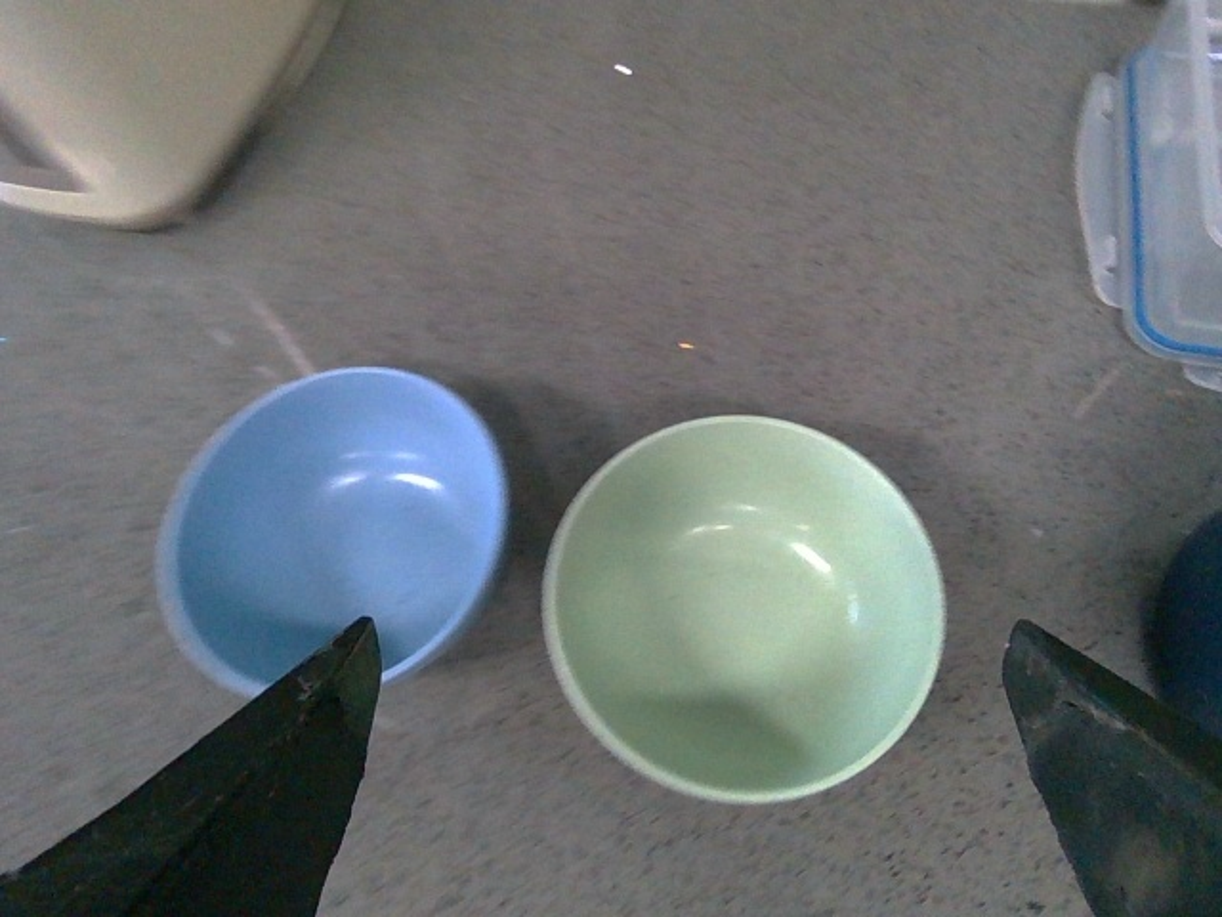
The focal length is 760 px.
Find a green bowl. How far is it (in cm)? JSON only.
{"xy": [745, 610], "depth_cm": 31.5}
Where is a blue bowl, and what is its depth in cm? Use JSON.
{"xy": [350, 497], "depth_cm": 34.6}
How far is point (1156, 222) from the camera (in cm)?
34.0
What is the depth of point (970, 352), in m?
0.354
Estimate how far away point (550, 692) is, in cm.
31.0
